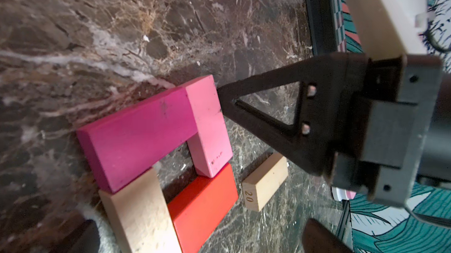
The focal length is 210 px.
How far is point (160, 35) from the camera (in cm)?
13.3
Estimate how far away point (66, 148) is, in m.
0.09
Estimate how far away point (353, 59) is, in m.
0.11
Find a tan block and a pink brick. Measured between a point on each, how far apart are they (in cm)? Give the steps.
Tan block: at (135, 207), depth ≈ 9.9 cm
Pink brick: at (127, 140), depth ≈ 9.7 cm
Difference in the image plane ≈ 3.0 cm
Depth difference = 9.9 - 9.7 = 0.2 cm
Straight-line distance = sqrt(difference in the image plane^2 + depth difference^2) = sqrt(3.0^2 + 0.2^2) = 3.0 cm
